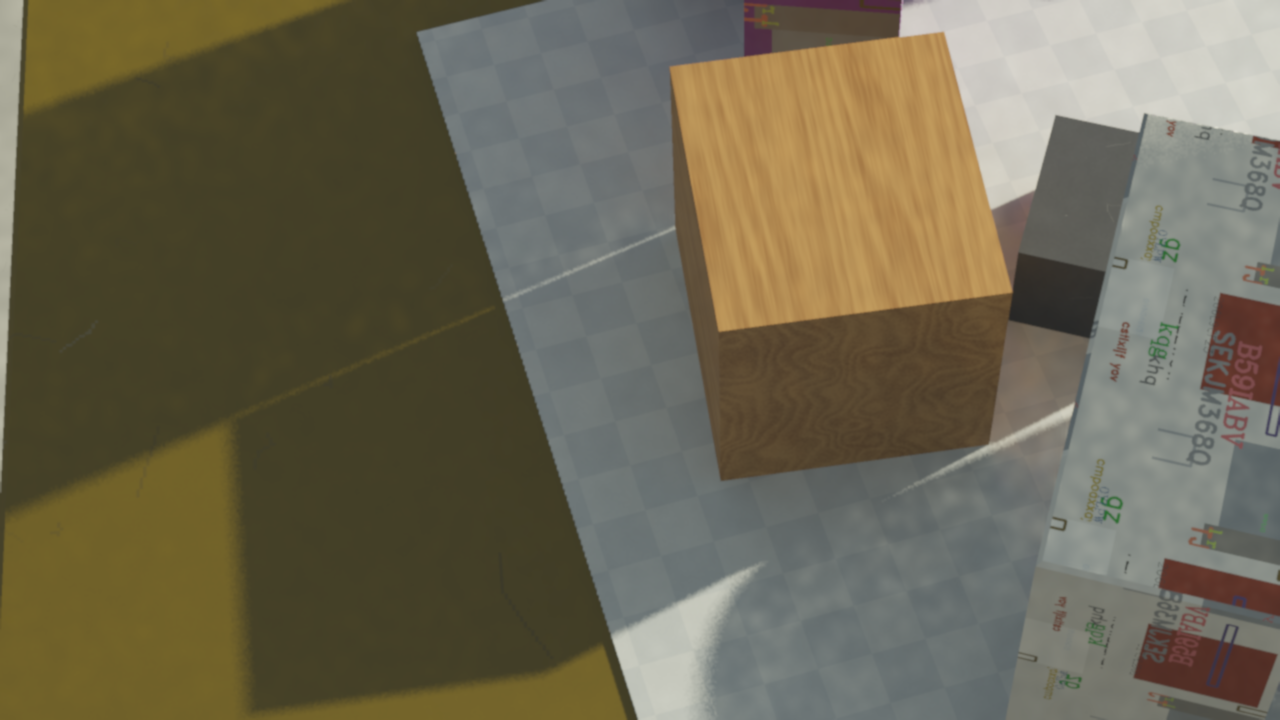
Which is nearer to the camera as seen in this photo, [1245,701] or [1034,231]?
[1245,701]

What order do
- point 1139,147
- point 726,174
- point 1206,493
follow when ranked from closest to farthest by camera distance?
point 1206,493 < point 1139,147 < point 726,174

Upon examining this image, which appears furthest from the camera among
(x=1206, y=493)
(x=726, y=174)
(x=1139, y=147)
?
(x=726, y=174)

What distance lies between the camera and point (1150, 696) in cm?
43.4

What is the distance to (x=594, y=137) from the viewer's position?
2.205 ft

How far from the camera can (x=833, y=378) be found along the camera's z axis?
586 mm

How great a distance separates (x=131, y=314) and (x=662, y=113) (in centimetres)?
14.3

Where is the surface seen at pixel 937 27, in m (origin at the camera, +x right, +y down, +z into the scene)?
(0.077, -0.086, 0.688)

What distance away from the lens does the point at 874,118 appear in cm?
59.3

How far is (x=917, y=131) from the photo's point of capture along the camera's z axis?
0.591 m

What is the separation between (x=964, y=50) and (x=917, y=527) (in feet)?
0.465

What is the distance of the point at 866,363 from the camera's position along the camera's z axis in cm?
58.2

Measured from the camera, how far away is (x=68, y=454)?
2.059ft

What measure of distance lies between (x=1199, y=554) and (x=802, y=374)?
0.600ft

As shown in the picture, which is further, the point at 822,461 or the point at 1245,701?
the point at 822,461

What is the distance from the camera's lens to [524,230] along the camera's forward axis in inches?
25.87

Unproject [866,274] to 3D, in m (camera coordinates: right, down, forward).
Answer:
(0.049, -0.018, 0.570)

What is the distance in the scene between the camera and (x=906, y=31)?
27.07 inches

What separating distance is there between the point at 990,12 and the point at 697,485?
16.1 centimetres

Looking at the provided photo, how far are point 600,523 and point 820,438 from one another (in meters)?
0.054

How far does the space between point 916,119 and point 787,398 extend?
0.225 feet

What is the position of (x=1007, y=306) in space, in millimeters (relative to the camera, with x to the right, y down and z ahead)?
(79, -12, 571)
